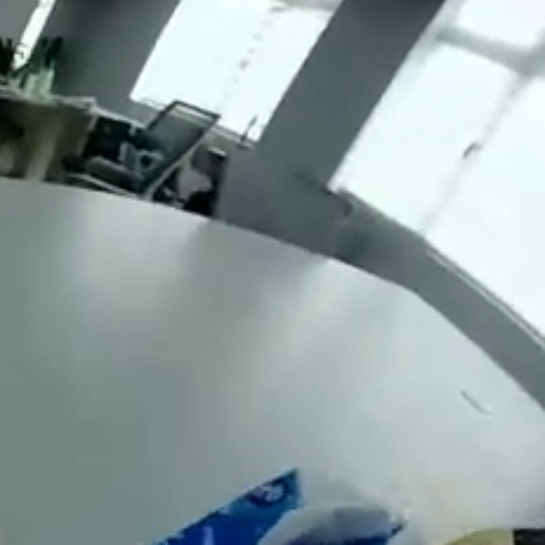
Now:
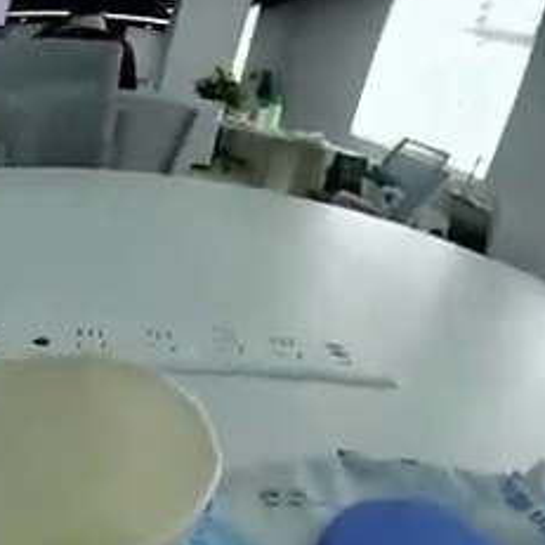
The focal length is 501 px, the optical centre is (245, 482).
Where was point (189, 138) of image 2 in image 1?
out of view
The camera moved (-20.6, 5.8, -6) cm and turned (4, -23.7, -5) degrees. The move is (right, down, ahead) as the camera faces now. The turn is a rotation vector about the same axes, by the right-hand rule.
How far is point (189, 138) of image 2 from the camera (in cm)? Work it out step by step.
Match in image 1: out of view, so can't triangulate
Estimated depth: about 97.0 cm
